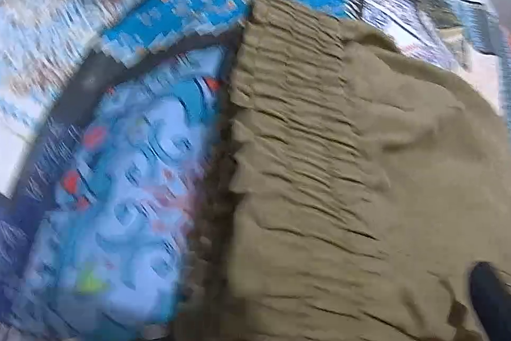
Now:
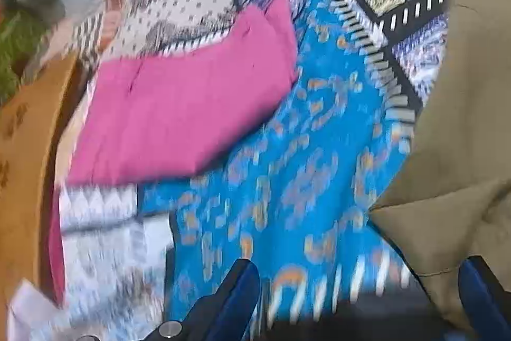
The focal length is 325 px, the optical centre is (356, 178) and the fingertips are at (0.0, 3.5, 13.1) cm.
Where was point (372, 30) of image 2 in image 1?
out of view
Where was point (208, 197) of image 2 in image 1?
out of view
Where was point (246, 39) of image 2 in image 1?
out of view
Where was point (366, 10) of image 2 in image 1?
out of view
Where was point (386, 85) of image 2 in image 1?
[347, 0]
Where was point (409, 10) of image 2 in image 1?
out of view
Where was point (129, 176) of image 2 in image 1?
out of view
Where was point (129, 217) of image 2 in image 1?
out of view
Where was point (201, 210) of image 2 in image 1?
out of view
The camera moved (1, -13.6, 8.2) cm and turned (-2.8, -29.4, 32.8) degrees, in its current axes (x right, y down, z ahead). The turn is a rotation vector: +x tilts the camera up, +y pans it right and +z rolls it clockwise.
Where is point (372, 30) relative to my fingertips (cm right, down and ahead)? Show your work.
In image 1: out of view, so can't triangulate
Depth by eye ≈ 21.5 cm
Right of the camera ≈ 1.1 cm
Down from the camera ≈ -10.5 cm
Offset = (right, down, depth) − fingertips = (1.1, -10.5, 21.5) − (0.0, 3.5, 13.1) = (1.1, -14.0, 8.4) cm
Would the fingertips close on that exact spot? no
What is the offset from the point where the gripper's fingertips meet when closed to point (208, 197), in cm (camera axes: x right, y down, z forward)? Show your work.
In image 1: out of view, so can't triangulate
Depth by eye ≈ 22.7 cm
Right of the camera ≈ -11.2 cm
Down from the camera ≈ 1.4 cm
Offset = (right, down, depth) − fingertips = (-11.2, 1.4, 22.7) − (0.0, 3.5, 13.1) = (-11.2, -2.1, 9.6) cm
Would the fingertips close on that exact spot? no
